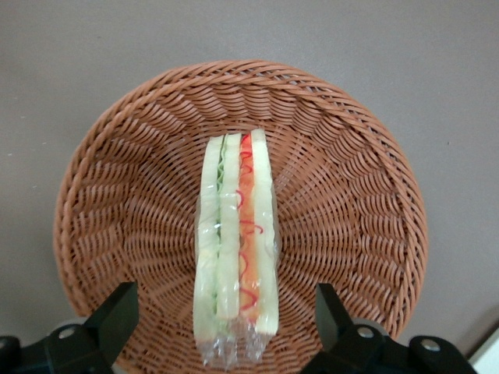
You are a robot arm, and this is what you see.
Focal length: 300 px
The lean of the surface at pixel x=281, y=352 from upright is 31°.
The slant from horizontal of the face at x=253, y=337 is 10°.
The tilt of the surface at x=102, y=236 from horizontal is 58°.
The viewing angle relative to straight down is 10°.
